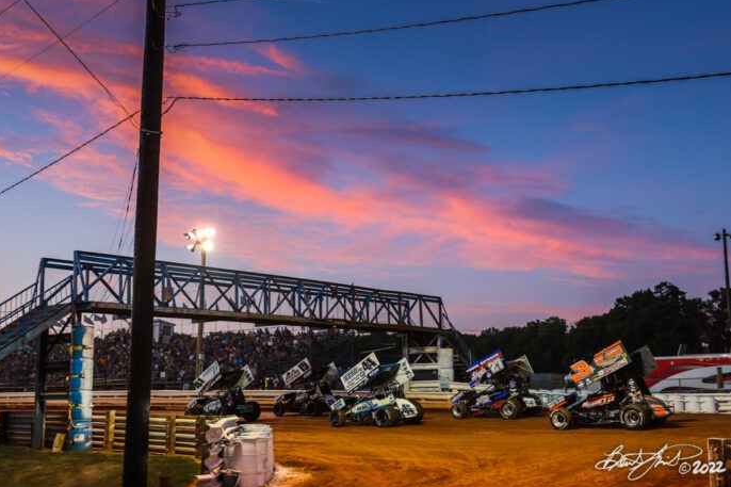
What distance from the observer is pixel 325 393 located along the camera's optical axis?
2988 centimetres

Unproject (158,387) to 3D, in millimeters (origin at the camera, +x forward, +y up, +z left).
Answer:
(53453, -11377, 16385)

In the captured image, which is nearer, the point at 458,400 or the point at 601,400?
the point at 601,400

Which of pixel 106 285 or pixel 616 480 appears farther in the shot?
pixel 106 285

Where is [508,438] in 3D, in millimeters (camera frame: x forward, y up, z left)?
(18859, -5449, -4004)

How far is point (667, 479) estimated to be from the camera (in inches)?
488

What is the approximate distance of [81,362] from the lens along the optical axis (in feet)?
61.9

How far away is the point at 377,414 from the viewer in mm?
23215

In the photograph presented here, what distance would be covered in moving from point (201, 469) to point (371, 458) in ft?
15.3

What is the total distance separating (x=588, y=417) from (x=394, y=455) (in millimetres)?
6907

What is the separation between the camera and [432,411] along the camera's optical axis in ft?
101

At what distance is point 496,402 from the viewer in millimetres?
25670

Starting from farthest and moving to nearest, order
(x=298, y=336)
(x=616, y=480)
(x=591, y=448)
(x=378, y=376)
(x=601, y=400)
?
(x=298, y=336) → (x=378, y=376) → (x=601, y=400) → (x=591, y=448) → (x=616, y=480)

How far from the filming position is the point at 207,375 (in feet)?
90.6

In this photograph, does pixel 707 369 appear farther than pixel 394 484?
Yes

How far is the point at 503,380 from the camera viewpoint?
26245 mm

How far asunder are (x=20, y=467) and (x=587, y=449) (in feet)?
43.1

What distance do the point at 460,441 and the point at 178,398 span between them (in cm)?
2735

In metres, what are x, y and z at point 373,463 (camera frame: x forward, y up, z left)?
(15.59, -5.07, -0.18)

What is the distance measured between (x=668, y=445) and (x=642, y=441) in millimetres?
969

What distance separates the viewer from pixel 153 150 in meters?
10.7

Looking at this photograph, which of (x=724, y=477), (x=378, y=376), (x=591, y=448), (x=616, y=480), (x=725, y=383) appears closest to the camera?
(x=724, y=477)

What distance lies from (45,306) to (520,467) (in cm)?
1658
